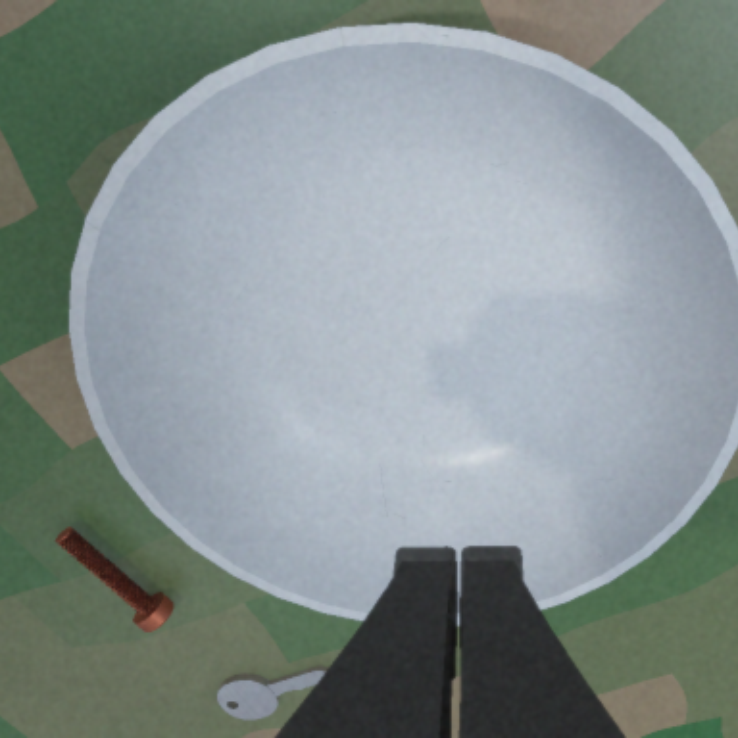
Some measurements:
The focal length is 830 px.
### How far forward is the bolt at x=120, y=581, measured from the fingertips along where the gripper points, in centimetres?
8.9

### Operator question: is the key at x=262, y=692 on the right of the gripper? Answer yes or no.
No

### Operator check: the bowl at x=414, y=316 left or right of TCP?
left

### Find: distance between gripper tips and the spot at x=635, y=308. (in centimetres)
9.2

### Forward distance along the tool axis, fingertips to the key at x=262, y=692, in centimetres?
9.3

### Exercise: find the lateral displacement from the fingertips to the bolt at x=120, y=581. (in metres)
left: 0.103

